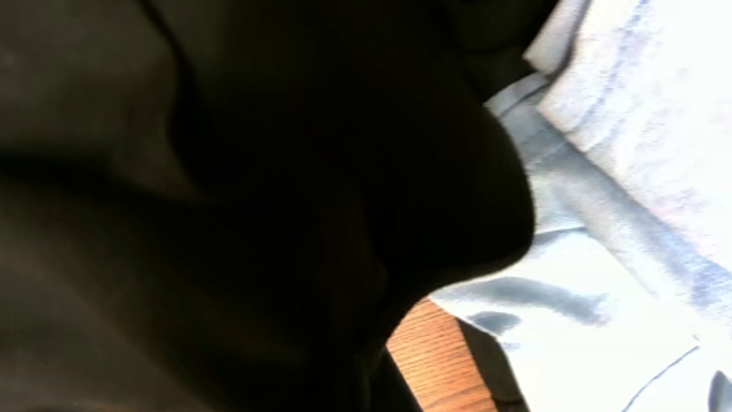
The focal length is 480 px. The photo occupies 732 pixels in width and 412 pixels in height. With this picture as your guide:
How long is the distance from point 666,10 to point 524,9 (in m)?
0.025

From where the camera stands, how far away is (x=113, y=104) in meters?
0.118

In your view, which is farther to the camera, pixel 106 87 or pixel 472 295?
pixel 472 295

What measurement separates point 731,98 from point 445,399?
0.151 meters

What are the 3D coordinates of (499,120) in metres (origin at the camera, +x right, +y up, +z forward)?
(0.033, 0.021, 0.117)

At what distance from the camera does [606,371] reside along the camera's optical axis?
185 mm

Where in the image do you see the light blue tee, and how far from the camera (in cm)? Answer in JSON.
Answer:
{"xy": [659, 147], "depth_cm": 9.7}

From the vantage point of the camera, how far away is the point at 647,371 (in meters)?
0.187

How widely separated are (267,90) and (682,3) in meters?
0.090

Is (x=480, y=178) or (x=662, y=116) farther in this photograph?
(x=480, y=178)

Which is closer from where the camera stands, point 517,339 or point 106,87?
point 106,87

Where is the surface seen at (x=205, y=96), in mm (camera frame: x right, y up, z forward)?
(-41, 28, 120)

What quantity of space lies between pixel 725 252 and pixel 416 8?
0.087 metres

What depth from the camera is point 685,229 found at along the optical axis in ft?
0.345

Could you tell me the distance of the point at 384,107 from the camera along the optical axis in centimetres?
11.8

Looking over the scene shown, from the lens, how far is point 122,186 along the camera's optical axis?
0.416 feet

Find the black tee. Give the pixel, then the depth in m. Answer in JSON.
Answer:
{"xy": [177, 147], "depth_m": 0.124}

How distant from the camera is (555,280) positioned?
15.7cm

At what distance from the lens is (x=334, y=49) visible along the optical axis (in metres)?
0.114
